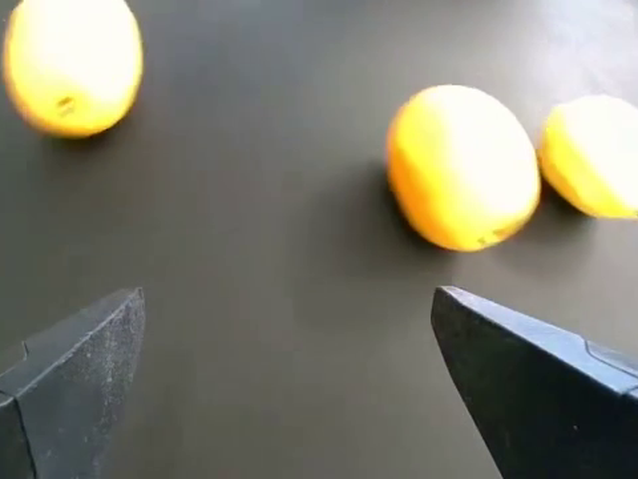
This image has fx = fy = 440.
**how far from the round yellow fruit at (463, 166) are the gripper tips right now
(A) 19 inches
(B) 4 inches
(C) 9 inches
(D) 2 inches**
B

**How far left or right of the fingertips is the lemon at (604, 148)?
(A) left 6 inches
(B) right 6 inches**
B

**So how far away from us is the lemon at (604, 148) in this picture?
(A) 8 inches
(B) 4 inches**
A

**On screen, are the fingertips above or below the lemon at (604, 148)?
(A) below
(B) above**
A

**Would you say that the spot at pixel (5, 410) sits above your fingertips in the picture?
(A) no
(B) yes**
A

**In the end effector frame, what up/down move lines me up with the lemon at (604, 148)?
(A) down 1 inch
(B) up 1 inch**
B

